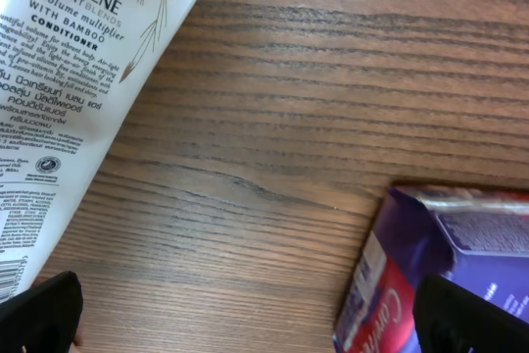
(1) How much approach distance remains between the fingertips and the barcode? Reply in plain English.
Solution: 2.8 cm ahead.
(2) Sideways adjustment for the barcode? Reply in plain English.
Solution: My estimate is 10.0 cm left.
